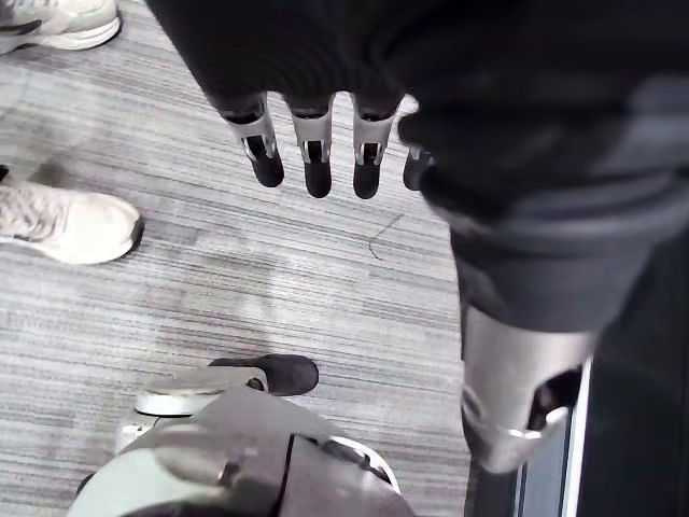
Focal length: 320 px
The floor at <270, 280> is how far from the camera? 57.9 cm or so.
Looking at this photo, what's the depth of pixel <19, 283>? Somewhere near 49.7 cm.
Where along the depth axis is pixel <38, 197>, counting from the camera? Roughly 44.5 cm from the viewpoint.
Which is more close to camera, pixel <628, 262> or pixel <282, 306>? Pixel <628, 262>, it seems.
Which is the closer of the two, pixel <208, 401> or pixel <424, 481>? The nearer one is pixel <208, 401>.
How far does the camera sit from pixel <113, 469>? Roughly 13.8 cm.
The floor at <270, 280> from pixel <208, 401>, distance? Looks like 29.9 cm.
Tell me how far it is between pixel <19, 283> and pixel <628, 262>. About 71.4 cm apart.
